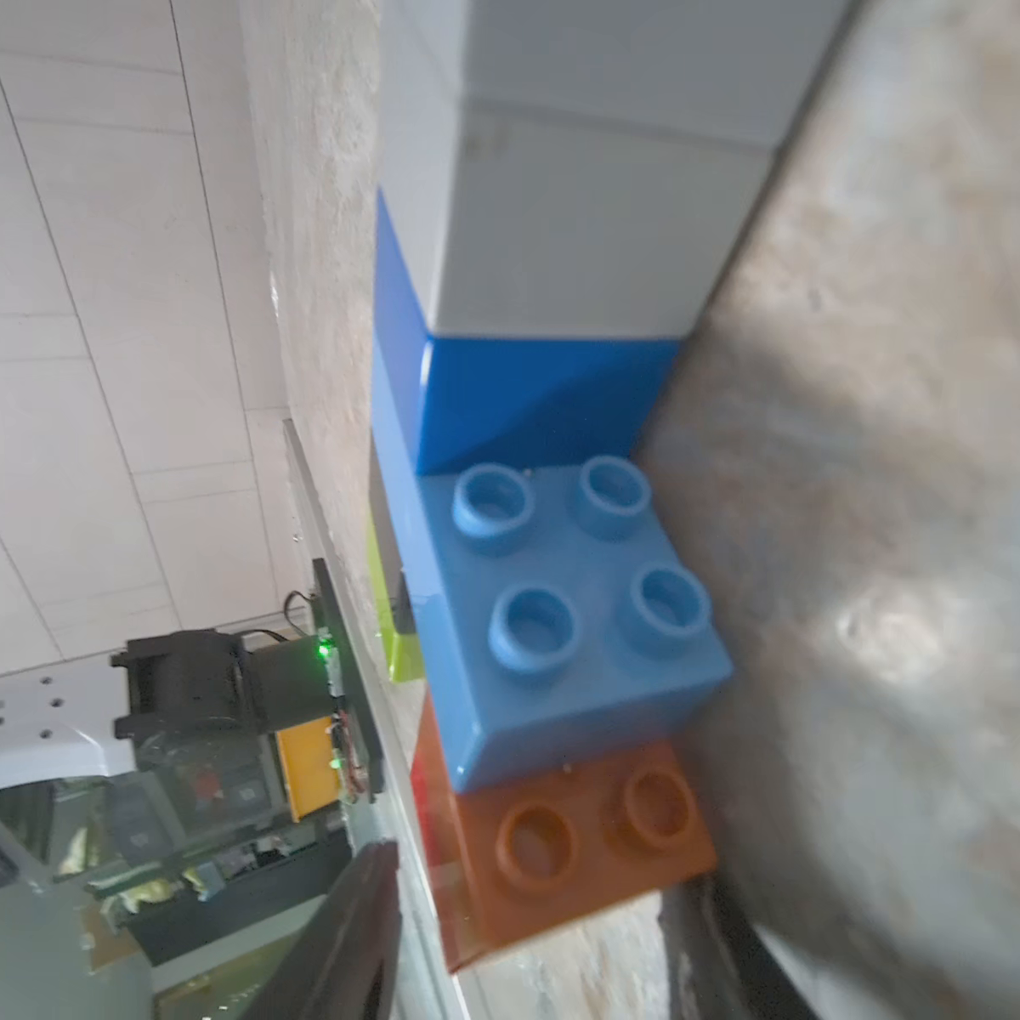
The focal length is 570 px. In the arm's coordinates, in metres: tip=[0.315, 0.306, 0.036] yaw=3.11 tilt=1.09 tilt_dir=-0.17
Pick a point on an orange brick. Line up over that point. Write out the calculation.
Orange brick: pixel (581, 839)
Going straight down, the gripper lands at: (639, 812)
Error right in the image ≈ 0.016 m, ignoring height (the point only appears left of the landing spot because of the viewpoint)
Error up in the image ≈ 0.020 m, ignoring height (the point only appears below the landing spot because of the viewpoint)
Image right, in the arm's axes = (cos(yaw), sin(yaw)) = (cos(3.11), sin(3.11)) = (-1.000, 0.032)
Image up, in the arm's axes = (-sin(yaw), cos(yaw)) = (-0.032, -1.000)
Move = error right × image right + error up × image up = 0.016 × (-1.000, 0.032) + 0.020 × (-0.032, -1.000) = (-0.017, -0.019) m
Target = tip + move = (0.315, 0.306) + (-0.017, -0.019) = (0.298, 0.287) m
Distance to move = √((-0.017)² + (-0.019)²) = 0.025 m
Lined up to begin with (within 0.02 m)? 0.025 ≥ 0.02, so no
